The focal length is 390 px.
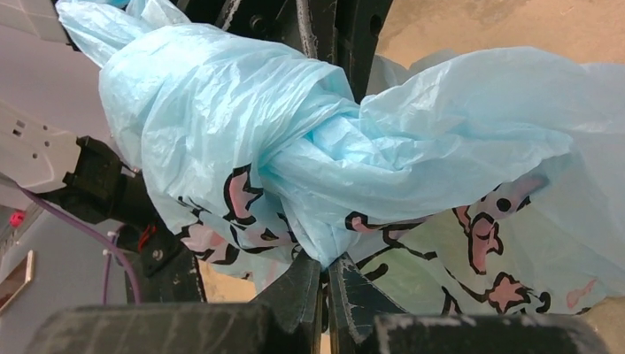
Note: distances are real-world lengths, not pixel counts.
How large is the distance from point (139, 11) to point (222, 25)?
1.16 inches

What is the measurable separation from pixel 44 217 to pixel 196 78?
0.90 m

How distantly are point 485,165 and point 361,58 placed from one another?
0.208 feet

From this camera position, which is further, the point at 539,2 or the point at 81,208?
the point at 81,208

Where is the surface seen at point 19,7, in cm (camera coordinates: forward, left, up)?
(22.8, 16.8, 9.7)

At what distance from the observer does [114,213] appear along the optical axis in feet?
1.64

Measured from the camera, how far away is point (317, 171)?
0.10 meters

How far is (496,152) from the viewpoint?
103mm

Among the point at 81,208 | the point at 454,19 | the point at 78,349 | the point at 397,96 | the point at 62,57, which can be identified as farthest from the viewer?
the point at 62,57

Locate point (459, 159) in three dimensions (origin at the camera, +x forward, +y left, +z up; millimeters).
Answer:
(101, -39, 5)

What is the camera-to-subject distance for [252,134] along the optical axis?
103mm

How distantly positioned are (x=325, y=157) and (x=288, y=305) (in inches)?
1.60

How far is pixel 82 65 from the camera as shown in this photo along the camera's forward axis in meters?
0.68

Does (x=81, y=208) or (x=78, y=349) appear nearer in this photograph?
(x=78, y=349)

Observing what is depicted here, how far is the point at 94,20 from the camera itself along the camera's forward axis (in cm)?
13.7

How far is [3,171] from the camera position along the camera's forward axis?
401 mm

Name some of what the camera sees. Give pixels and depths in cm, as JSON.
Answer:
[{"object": "plastic bag", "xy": [444, 126], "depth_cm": 10.0}, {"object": "twisted knot", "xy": [303, 157], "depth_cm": 10.6}]

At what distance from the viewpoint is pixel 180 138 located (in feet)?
0.37
